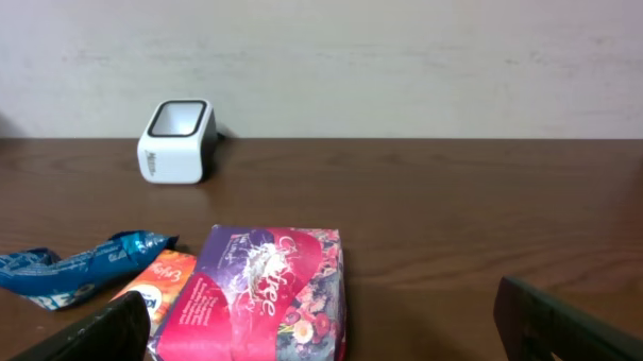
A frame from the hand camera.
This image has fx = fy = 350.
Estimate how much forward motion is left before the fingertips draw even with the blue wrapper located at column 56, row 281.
approximately 14.5 centimeters

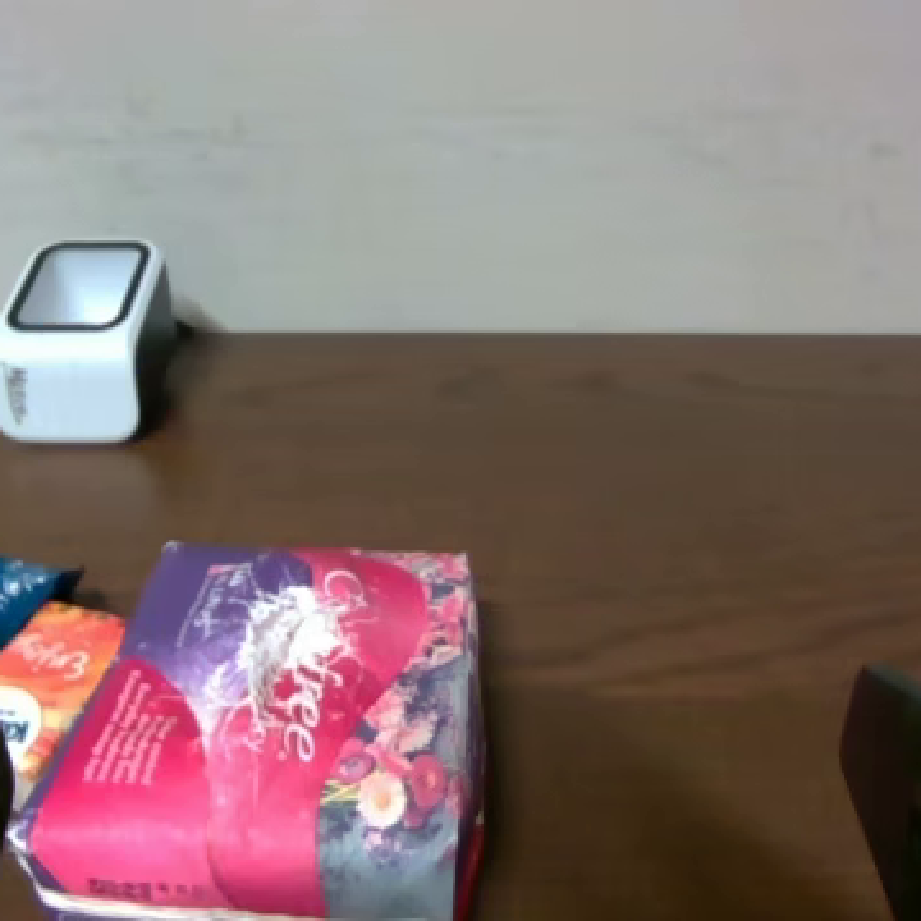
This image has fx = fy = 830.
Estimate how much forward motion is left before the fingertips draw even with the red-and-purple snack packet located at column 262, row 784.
approximately 9.1 centimeters

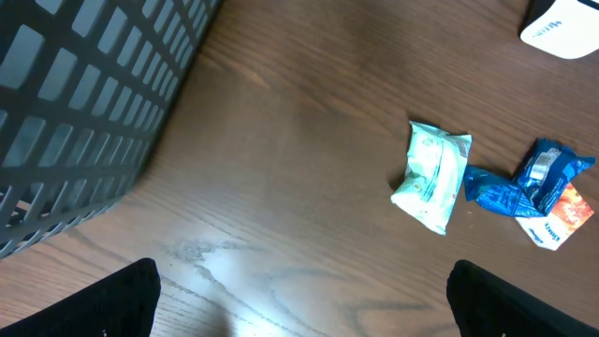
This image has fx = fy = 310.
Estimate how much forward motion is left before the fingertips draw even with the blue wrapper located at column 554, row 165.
approximately 25.2 centimeters

